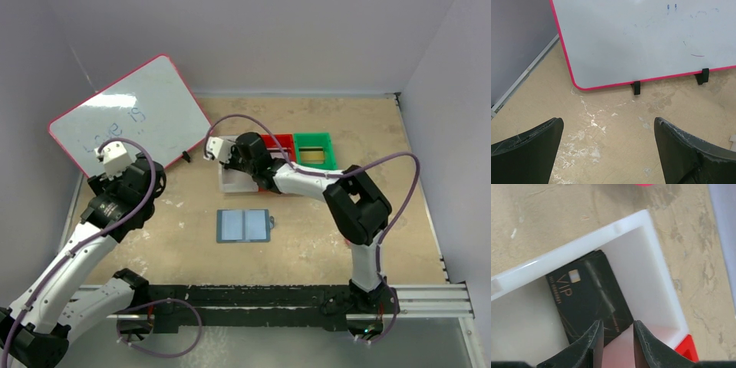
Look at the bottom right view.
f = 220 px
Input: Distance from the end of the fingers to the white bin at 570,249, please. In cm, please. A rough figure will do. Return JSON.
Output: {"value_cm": 6}
